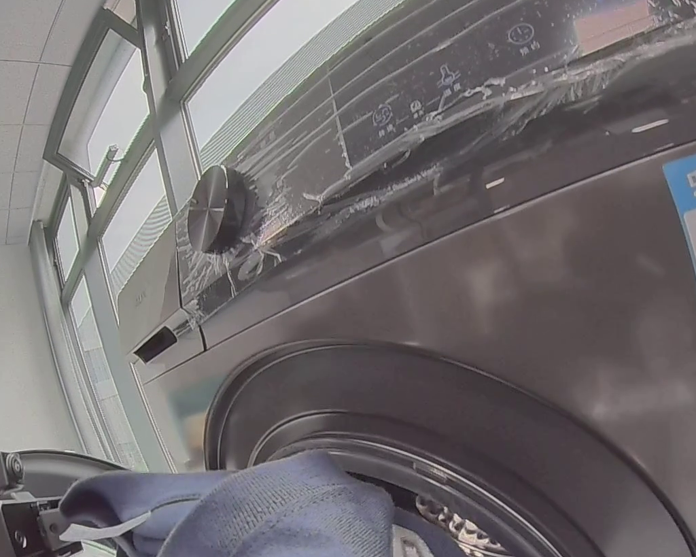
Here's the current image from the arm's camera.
As for the spot at pixel column 284, row 351 and the spot at pixel column 514, row 368, the farther away is the spot at pixel column 284, row 351.
As for the spot at pixel column 464, row 470 and the spot at pixel column 212, row 342, the farther away is the spot at pixel column 212, row 342.
As for the spot at pixel column 455, row 51 and the spot at pixel column 396, row 51, the farther away is the spot at pixel column 396, row 51.
The spot at pixel column 440, row 157 has a depth from the camera of 142 mm.
